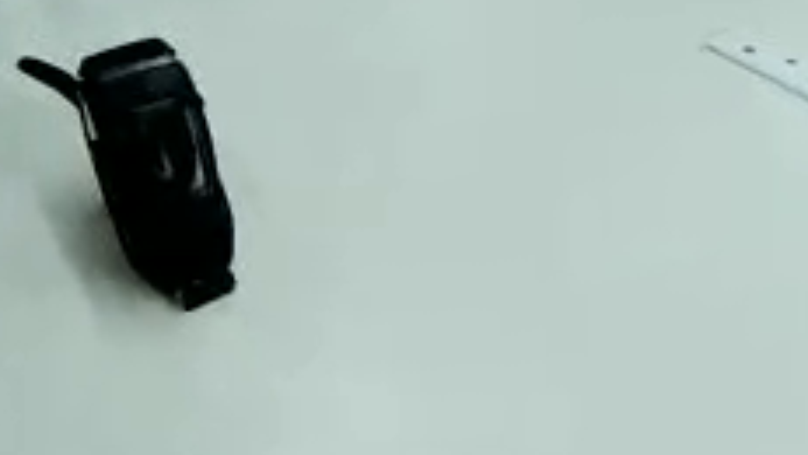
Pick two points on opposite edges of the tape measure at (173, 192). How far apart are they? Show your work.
True size ≈ 11.3 cm
Edge pixels: (95, 54), (229, 292)
Size in the image = sqrt((229 - 95)^2 + (292 - 54)^2) = 273 px
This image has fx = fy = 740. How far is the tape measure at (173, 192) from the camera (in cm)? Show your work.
Distance from the camera = focal length * true size / size in the image = 740 * 11.3 / 273 = 30.6 cm
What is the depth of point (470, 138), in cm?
39.3
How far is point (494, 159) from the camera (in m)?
0.38
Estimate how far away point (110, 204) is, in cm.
31.2
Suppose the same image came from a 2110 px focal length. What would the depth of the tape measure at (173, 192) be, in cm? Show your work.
Distance from the camera = focal length * true size / size in the image = 2110 * 11.3 / 273 = 87.3 cm
